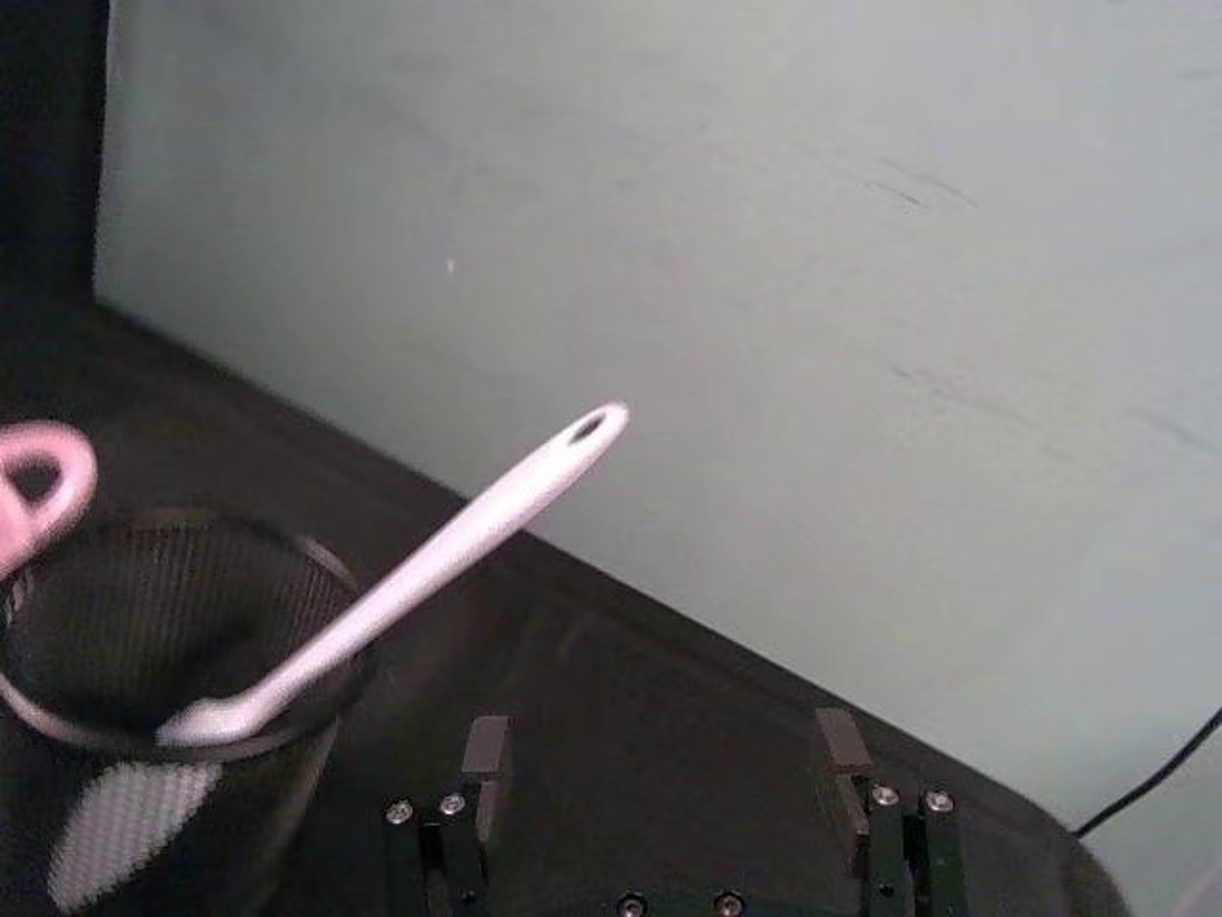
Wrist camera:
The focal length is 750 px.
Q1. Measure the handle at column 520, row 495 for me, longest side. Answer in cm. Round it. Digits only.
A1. 13

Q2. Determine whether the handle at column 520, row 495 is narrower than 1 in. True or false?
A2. true

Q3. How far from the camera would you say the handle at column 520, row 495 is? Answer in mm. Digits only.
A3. 190

